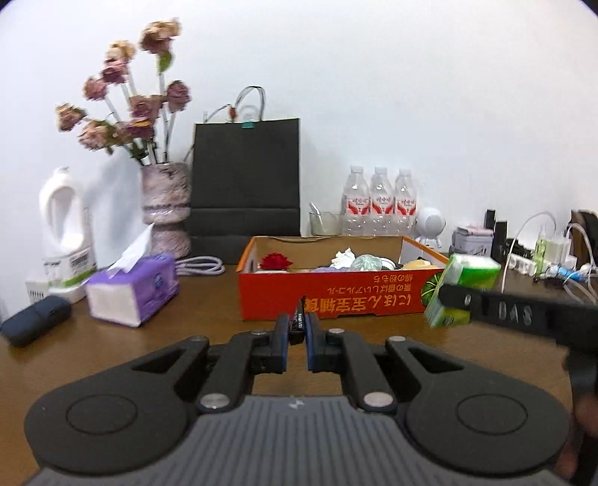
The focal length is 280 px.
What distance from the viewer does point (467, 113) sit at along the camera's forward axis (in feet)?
2.016

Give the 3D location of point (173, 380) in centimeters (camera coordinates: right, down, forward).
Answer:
(-3.4, 3.5, 6.4)

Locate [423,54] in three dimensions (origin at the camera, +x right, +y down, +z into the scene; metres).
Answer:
(0.344, -0.543, 0.574)

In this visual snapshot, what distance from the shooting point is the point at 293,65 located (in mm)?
602

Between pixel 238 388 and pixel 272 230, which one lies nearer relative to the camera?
pixel 238 388

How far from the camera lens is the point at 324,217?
69.6 centimetres

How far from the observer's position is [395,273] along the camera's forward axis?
34.9 centimetres

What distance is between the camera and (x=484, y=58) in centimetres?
55.5

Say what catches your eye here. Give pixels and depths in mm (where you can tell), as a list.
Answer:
- purple tissue pack (131,288): 311 mm
- orange cardboard box (329,295): 356 mm
- dark case (36,323)
- black bag (245,183): 584 mm
- flower vase (166,209): 594 mm
- white detergent bottle (64,228): 373 mm

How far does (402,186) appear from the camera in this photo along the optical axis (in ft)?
2.144

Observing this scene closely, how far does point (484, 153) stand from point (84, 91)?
1062 mm

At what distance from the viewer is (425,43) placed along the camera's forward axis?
563mm

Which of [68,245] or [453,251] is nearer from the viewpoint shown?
[68,245]

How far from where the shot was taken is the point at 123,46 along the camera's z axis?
0.392m

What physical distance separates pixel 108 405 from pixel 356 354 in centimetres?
7.3

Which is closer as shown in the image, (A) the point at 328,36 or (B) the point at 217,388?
(B) the point at 217,388

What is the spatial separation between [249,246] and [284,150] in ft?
0.767

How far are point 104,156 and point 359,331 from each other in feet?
2.778
